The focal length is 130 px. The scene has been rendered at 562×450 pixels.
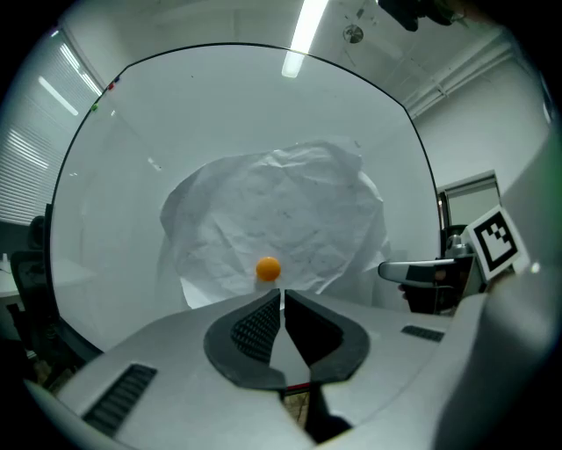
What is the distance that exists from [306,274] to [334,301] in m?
0.087

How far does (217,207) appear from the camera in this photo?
15.0cm

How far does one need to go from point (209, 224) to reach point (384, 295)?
0.313 meters

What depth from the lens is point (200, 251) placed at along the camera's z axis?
14.0 cm

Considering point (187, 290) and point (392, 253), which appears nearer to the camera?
point (187, 290)

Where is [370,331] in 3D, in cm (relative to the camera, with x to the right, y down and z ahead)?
(3.9, 4.7, 4.2)

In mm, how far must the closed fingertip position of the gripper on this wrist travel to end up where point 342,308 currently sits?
51

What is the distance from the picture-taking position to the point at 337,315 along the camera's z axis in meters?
0.060

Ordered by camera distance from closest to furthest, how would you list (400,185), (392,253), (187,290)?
(187,290), (392,253), (400,185)

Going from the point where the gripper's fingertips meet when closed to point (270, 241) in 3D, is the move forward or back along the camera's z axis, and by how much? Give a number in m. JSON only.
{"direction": "forward", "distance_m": 0.051}

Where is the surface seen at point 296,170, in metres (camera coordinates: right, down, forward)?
(0.021, -0.073, 0.171)

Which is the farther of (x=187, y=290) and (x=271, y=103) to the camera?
(x=271, y=103)

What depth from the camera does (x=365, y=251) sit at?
6.80 inches

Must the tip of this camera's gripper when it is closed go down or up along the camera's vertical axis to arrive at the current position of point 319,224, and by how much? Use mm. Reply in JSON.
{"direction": "up", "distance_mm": 54}

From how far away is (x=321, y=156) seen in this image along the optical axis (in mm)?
174

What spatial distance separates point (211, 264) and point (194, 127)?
203 mm

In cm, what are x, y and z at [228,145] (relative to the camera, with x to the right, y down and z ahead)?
(-7.4, -11.2, 16.3)

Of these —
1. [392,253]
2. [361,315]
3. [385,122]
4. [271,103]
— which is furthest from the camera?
[385,122]

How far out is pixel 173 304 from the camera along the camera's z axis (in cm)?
12.7

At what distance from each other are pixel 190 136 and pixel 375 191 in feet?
0.941

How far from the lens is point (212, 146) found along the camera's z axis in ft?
0.519

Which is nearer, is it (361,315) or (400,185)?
(361,315)

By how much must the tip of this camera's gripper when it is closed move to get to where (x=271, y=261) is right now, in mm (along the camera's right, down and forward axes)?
(-19, -9, 45)

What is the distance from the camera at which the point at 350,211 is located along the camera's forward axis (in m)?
0.171

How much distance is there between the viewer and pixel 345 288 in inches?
6.99

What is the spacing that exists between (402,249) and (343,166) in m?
0.215
